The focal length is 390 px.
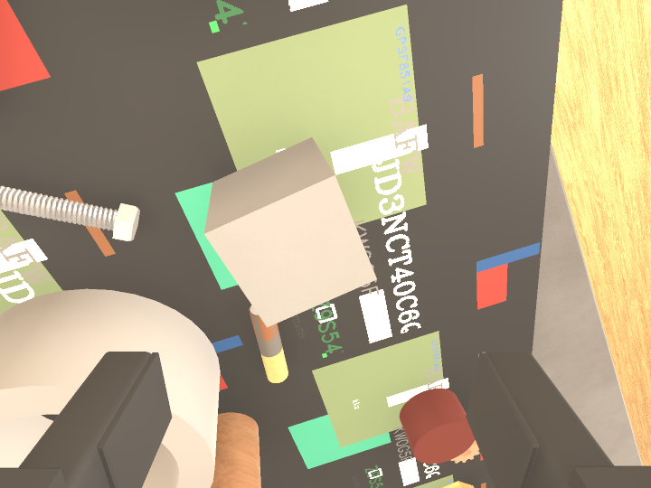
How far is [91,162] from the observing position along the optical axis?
0.432ft

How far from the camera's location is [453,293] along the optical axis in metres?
0.194

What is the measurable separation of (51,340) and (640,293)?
1778 mm

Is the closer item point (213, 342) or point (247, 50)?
point (247, 50)

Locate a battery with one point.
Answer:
[269,348]

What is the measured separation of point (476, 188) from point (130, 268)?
0.481ft

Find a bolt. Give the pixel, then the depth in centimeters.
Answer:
(72, 211), 12.9 centimeters

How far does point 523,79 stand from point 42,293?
0.202 meters

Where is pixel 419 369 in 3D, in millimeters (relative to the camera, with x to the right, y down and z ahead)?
(53, 70, 218)

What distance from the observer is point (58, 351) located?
12.7 centimetres

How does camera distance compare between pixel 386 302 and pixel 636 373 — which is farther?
pixel 636 373

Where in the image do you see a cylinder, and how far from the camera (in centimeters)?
[436, 426], 21.0 centimeters

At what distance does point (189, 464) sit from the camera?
0.146 metres

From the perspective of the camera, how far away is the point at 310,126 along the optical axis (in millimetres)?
140

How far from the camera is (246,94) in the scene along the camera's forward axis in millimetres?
130

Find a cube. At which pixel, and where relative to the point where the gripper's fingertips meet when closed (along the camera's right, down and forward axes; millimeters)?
[287,233], offset (-10, -41, 9)

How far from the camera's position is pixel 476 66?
0.140 metres

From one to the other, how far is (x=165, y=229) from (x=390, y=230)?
0.092 m

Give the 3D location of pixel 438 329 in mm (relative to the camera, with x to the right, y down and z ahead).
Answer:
(60, 45, 205)

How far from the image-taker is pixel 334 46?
5.03 inches
